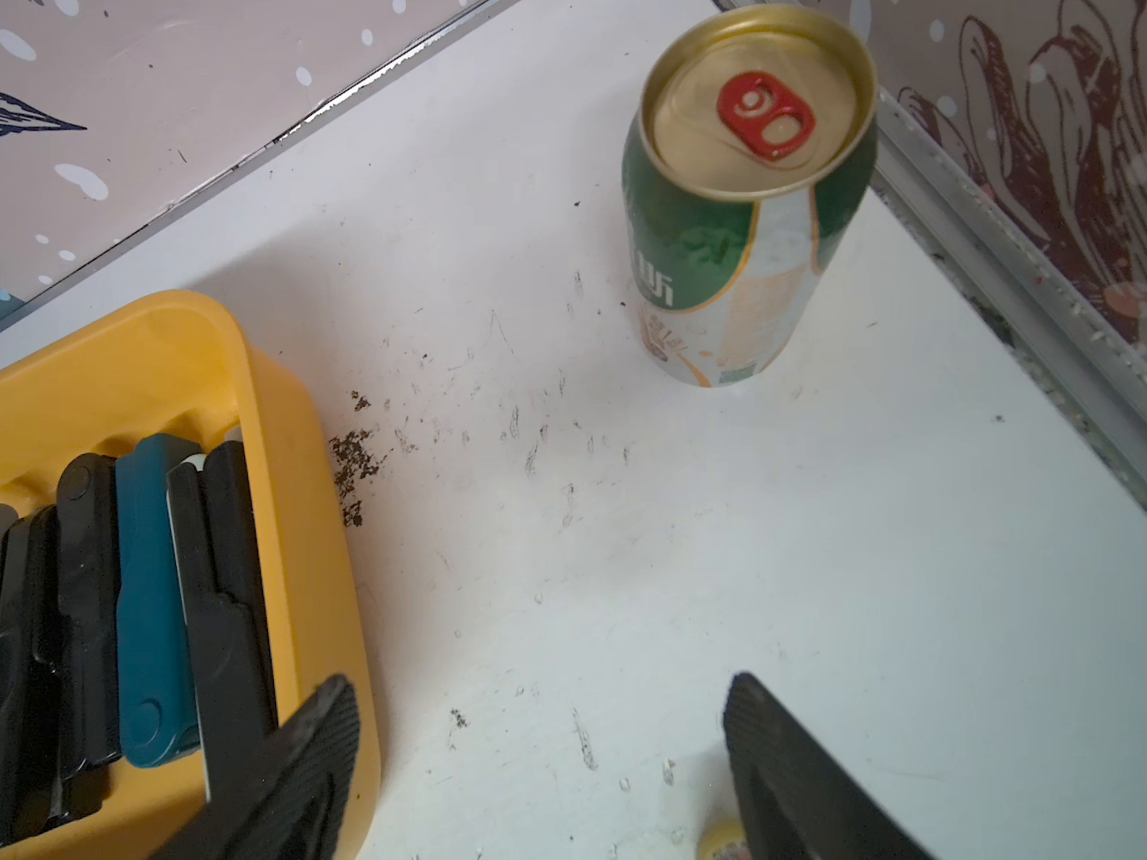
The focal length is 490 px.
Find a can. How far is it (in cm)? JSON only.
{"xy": [747, 164], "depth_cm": 11.6}
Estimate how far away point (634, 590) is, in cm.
20.5
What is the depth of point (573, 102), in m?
0.28
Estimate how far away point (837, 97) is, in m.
0.12
